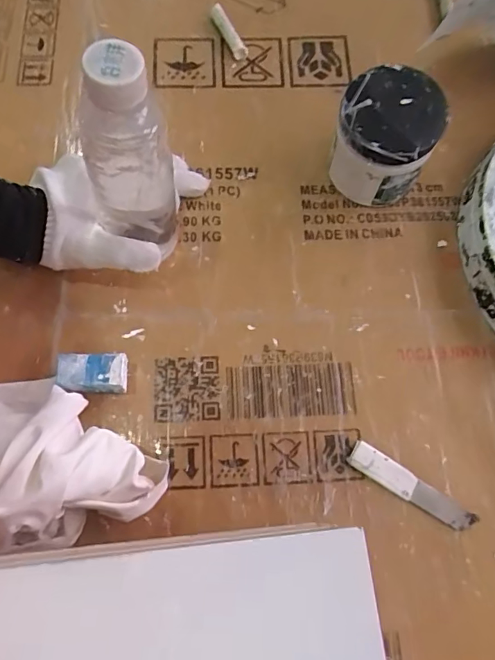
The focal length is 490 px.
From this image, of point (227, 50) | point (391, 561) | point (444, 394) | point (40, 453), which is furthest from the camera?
point (227, 50)

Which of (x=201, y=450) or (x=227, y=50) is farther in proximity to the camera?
(x=227, y=50)

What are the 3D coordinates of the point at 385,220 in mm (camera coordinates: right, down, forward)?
(121, -96, 430)

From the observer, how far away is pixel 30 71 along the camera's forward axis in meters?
0.47

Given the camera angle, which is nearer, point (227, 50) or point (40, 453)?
point (40, 453)

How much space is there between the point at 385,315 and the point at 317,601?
25.3 cm

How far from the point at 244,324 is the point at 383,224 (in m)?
0.15

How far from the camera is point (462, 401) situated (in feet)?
1.28

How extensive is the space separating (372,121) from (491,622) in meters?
0.37

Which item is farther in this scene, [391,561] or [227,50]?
[227,50]

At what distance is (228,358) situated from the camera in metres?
0.39

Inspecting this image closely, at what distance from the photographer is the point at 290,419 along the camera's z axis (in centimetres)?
37.5

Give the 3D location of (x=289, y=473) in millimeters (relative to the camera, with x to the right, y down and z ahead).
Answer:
(31, 106, 361)

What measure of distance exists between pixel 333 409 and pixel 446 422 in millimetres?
90

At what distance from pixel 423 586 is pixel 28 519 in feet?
0.87

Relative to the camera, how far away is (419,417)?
0.38 metres

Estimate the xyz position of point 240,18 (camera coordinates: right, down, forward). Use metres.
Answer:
(-0.008, -0.329, 0.516)

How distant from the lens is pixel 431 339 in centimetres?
40.2

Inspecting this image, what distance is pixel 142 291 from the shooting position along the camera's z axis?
1.325 ft

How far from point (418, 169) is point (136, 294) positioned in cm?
25.2

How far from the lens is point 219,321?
1.304ft

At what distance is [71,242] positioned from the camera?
36.7cm

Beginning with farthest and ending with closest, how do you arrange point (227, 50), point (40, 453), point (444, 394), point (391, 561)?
point (227, 50), point (444, 394), point (391, 561), point (40, 453)
